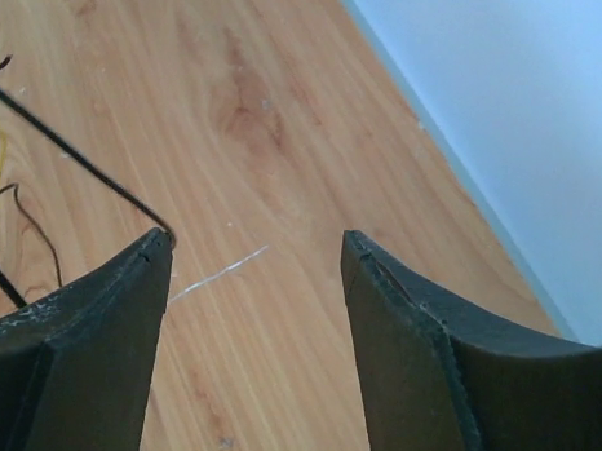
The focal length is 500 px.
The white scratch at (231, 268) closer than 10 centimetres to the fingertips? no
